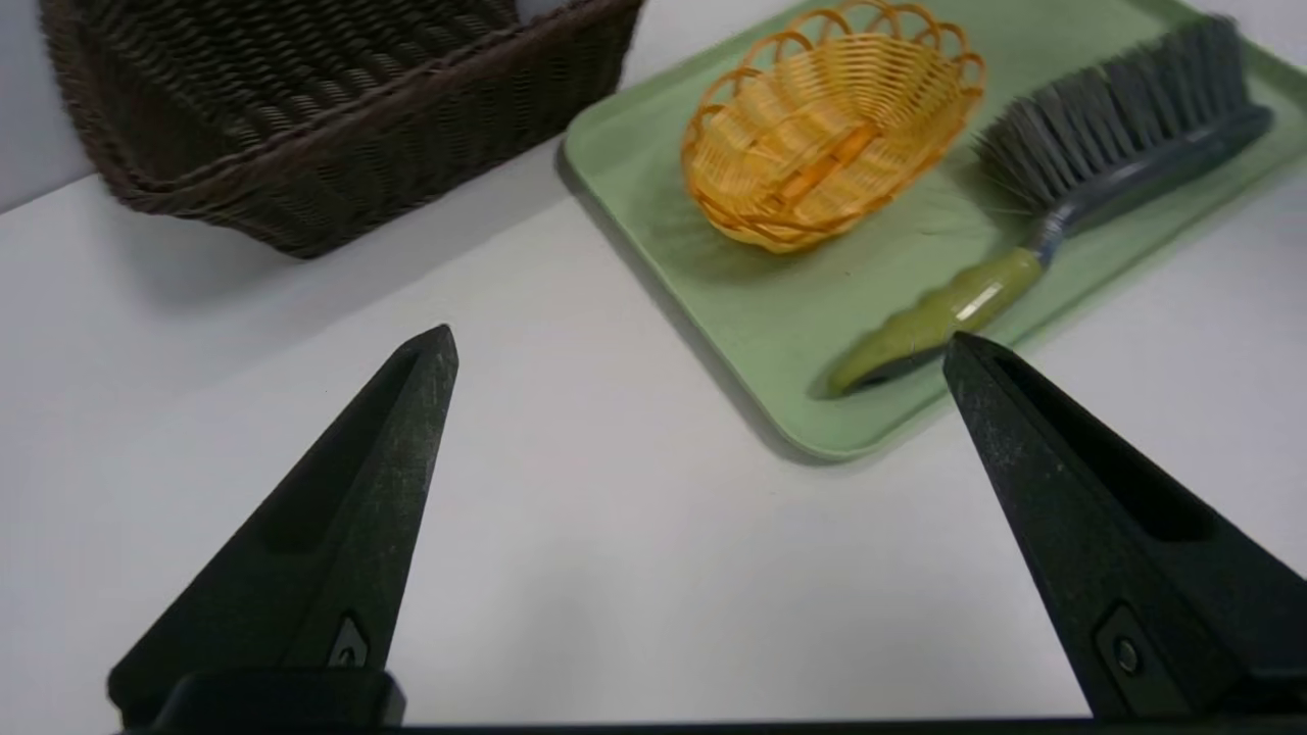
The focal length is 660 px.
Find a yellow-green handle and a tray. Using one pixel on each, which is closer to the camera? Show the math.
Yellow-green handle: at (960, 307), depth ≈ 30.5 cm
Tray: at (782, 309), depth ≈ 34.4 cm
Compare the depths: 30.5 < 34.4
Closer to the camera: yellow-green handle
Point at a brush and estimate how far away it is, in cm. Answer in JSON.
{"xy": [1136, 124], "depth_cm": 32.5}
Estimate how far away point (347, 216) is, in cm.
36.9
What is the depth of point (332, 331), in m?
0.364
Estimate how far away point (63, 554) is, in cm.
31.8
